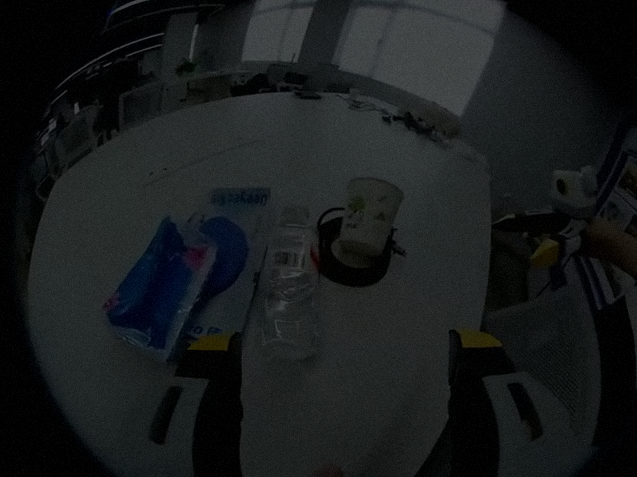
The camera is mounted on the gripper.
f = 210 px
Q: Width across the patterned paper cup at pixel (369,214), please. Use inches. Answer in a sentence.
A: A gripper closing on the patterned paper cup at pixel (369,214) needs an opening of about 2.3 inches.
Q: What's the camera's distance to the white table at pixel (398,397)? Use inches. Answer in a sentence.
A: The white table at pixel (398,397) appears at a camera distance of 6.3 inches.
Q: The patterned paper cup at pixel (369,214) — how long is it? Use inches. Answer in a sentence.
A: The span of the patterned paper cup at pixel (369,214) along its longest direction is 3.7 inches.
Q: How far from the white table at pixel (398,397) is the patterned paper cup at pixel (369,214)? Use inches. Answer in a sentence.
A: The direct distance between the patterned paper cup at pixel (369,214) and the white table at pixel (398,397) works out to 7.9 inches.
